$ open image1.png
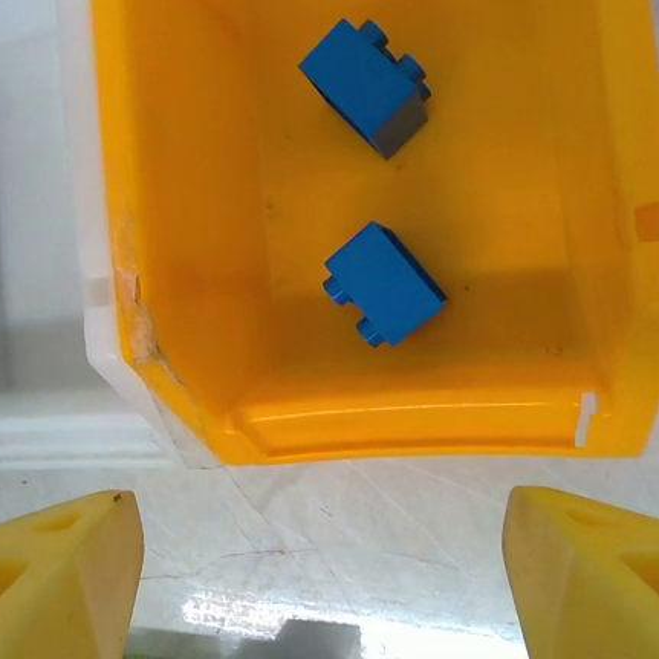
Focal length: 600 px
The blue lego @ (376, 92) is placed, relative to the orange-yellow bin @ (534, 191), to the left in this shot.
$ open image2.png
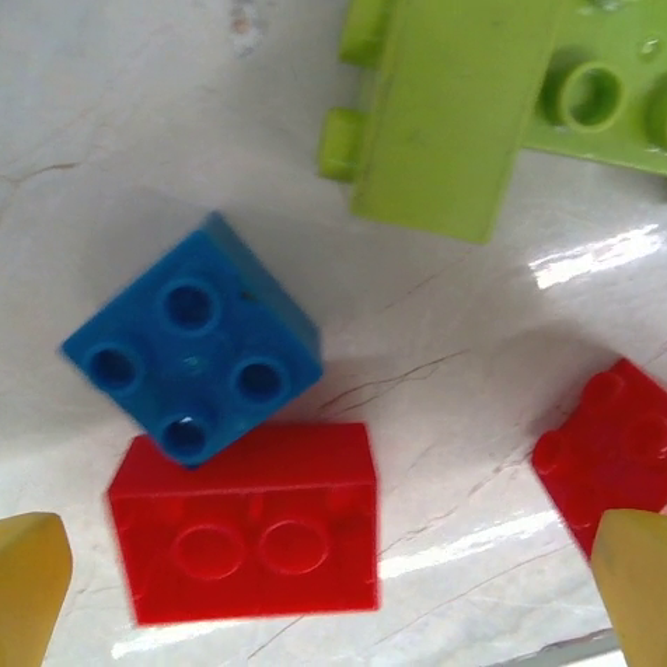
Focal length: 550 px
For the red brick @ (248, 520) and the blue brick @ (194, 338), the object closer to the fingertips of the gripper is the red brick.
